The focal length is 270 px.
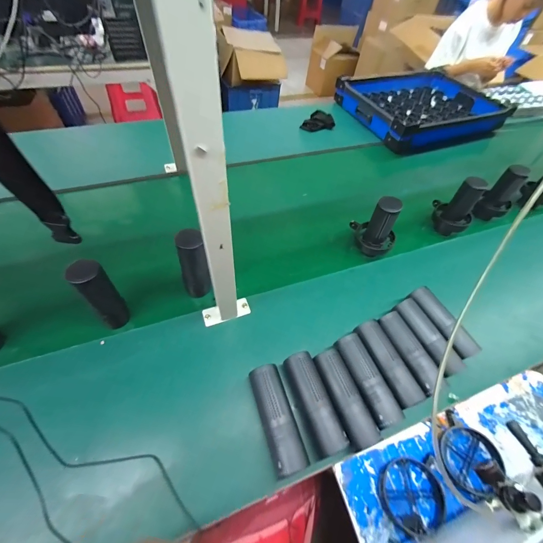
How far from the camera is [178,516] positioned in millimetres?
412

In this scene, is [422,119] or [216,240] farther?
[422,119]

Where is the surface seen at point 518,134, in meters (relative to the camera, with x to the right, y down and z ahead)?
(1.293, -0.717, 1.415)

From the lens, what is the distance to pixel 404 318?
0.573 m

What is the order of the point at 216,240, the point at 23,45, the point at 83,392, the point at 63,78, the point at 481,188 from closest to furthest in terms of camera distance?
the point at 216,240
the point at 83,392
the point at 481,188
the point at 23,45
the point at 63,78

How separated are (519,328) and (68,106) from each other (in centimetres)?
276.1

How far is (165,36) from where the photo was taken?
0.197 m

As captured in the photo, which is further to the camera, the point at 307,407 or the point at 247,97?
the point at 247,97

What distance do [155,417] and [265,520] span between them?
278 millimetres

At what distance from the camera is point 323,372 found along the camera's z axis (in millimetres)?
494

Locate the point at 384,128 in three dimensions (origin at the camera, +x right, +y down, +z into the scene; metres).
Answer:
(0.442, -0.558, 1.055)

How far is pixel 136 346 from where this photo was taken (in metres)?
0.559

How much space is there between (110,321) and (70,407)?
0.161m

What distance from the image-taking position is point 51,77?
1.285m

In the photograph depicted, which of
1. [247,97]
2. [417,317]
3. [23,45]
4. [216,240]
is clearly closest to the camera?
[216,240]

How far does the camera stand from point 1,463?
0.435m

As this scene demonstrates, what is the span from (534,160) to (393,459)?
1.966m

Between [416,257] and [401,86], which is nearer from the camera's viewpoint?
[416,257]

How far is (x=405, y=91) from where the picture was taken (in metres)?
1.390

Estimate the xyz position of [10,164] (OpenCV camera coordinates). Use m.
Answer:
(-0.221, -0.090, 0.229)

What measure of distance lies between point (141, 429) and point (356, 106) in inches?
53.79

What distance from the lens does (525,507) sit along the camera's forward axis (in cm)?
34.7

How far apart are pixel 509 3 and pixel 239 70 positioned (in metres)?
1.659
